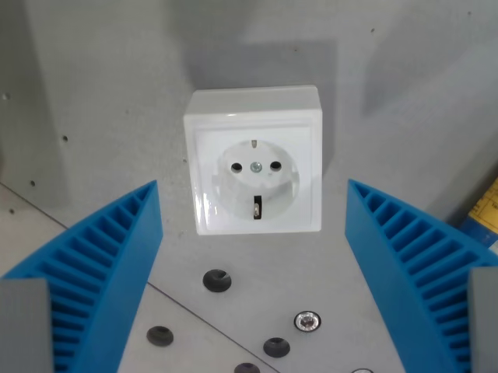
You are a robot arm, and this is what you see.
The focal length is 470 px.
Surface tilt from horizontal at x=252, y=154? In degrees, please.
36
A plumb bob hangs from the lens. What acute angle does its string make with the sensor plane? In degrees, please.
64
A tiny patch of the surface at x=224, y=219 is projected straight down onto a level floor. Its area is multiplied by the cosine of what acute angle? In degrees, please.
2
